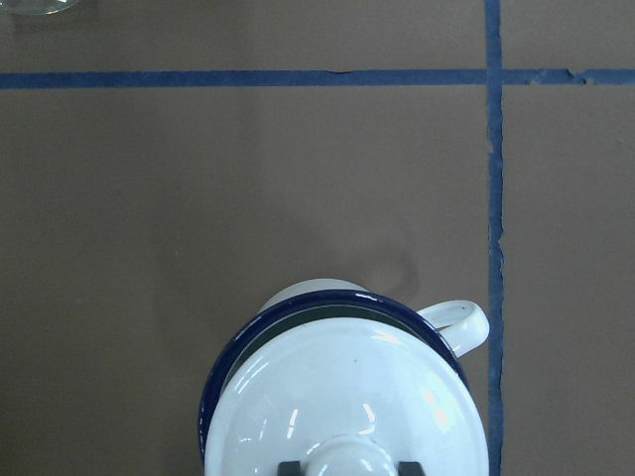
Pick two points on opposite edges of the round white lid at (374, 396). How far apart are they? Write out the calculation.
True size ~ 9.2 cm
Endpoints: (220, 396), (470, 396)
Size in pixels = 470 - 220 = 250 px
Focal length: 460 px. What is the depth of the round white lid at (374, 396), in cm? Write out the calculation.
Distance = focal length * true size / size in pixels = 460 * 9.2 / 250 = 16.9 cm
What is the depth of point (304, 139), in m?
0.285
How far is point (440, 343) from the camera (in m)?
0.197
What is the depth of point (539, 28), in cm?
28.6
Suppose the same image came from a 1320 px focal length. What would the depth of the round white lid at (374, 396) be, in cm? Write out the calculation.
Distance = focal length * true size / size in pixels = 1320 * 9.2 / 250 = 48.6 cm
